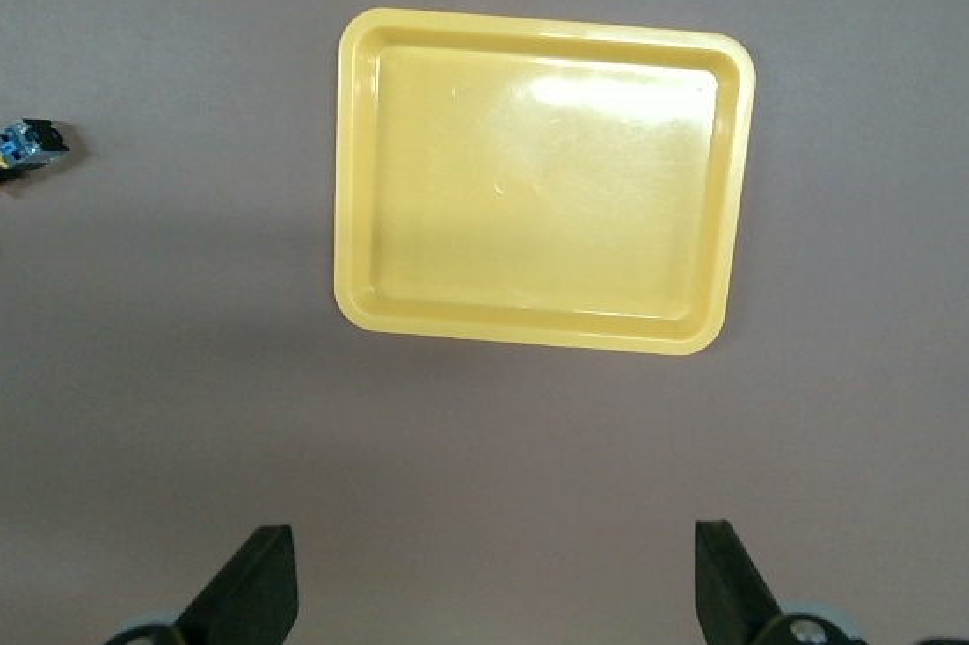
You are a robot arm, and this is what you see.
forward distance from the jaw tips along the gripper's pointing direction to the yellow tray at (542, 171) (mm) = 434
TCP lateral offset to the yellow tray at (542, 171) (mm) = right 17
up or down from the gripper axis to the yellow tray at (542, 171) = up
